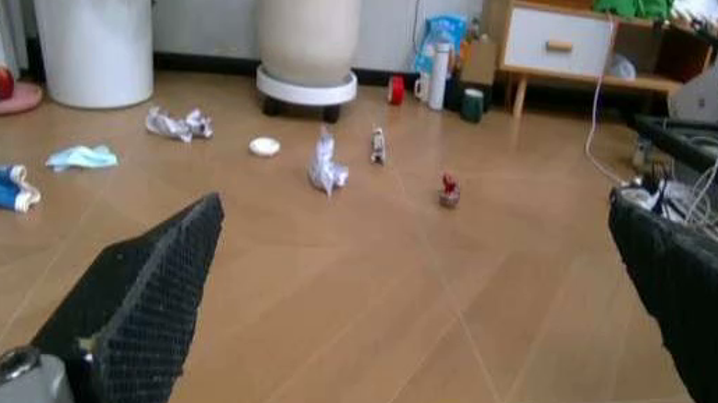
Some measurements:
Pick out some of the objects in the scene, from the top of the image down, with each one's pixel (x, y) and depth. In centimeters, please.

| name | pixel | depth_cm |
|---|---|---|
| blue and white package | [452, 29] | 196.4 |
| white bottle | [442, 49] | 186.1 |
| crumpled white paper | [159, 122] | 135.6 |
| white round lid | [265, 147] | 134.3 |
| light blue cloth | [99, 156] | 117.2 |
| crumpled white paper | [325, 175] | 119.2 |
| small red toy | [449, 195] | 120.7 |

